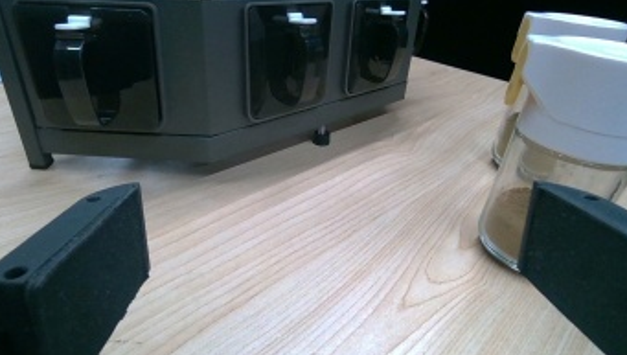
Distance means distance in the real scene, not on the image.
Q1. Quick check: how far is point x=302, y=184 from point x=50, y=107?
A1. 7.6 in

Q2. Point x=620, y=286 — depth?
A2. 3.0 in

Q3. Range to point x=50, y=107?
A3. 10.6 in

